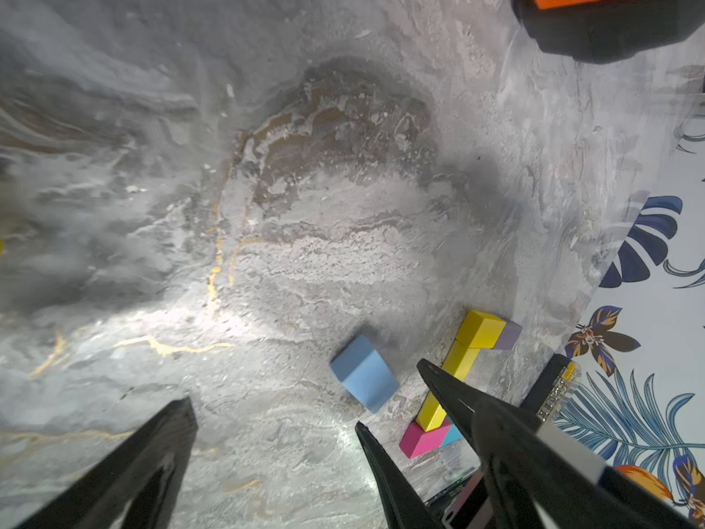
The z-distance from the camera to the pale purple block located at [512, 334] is 14in.
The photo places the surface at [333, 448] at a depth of 9in.
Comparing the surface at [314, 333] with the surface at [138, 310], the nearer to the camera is the surface at [138, 310].
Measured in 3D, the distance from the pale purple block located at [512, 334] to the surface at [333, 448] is 9in.
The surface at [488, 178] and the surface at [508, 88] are 2in apart.
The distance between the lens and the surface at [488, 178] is 9in.
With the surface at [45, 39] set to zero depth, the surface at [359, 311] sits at 5in.
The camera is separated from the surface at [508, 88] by 8in.
